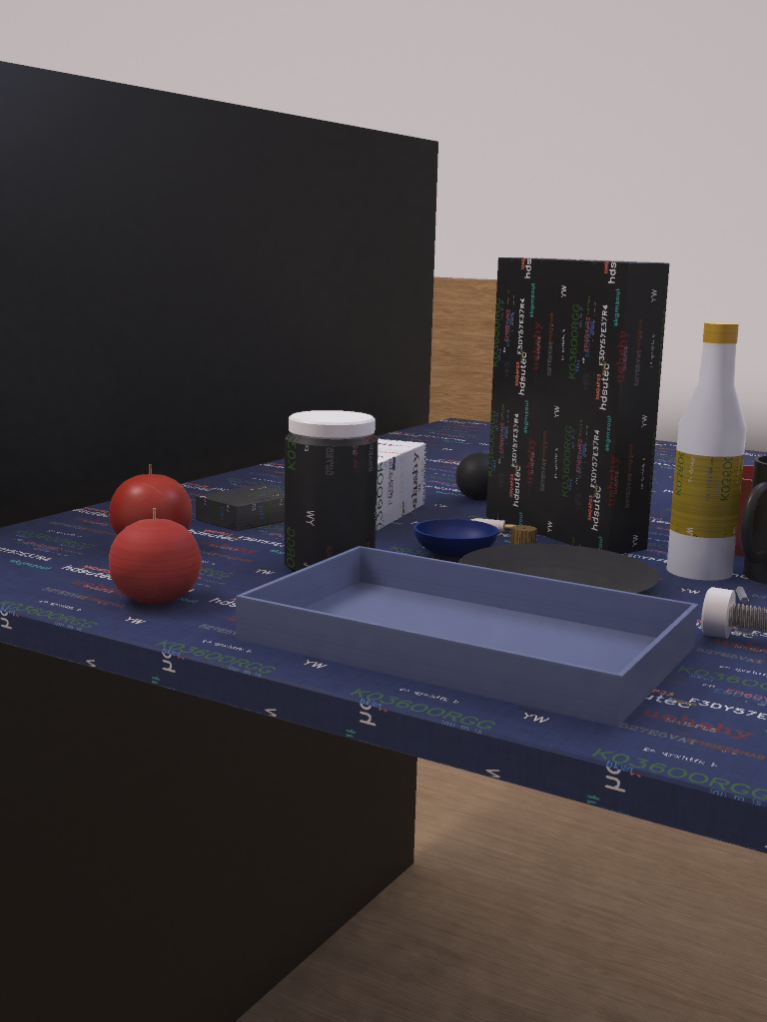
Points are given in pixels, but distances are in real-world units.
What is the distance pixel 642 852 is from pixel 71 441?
152.4 cm

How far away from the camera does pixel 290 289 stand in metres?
1.65

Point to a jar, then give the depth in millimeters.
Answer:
[329,485], 1010 millimeters

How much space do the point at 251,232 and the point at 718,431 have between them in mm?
767

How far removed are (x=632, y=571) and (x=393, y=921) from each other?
1.24 meters

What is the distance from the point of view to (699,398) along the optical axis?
1045 millimetres

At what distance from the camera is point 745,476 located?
1.21 metres

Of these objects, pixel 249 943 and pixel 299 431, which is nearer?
pixel 299 431

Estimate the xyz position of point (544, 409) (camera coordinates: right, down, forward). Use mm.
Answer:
(165, -104, 1189)

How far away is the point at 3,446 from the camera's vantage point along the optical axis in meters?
1.24

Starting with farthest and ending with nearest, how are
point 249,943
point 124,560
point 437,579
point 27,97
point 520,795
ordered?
point 520,795 → point 249,943 → point 27,97 → point 437,579 → point 124,560

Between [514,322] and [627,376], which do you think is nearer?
[627,376]

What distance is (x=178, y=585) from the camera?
3.053ft

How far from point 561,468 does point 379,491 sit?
0.620ft

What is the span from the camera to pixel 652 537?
1.22 m

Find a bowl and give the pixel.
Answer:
(454,530)

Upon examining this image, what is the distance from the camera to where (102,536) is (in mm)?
1163

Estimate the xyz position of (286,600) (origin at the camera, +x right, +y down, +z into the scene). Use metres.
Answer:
(-0.077, 0.071, 0.921)

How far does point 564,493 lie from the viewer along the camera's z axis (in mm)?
1177
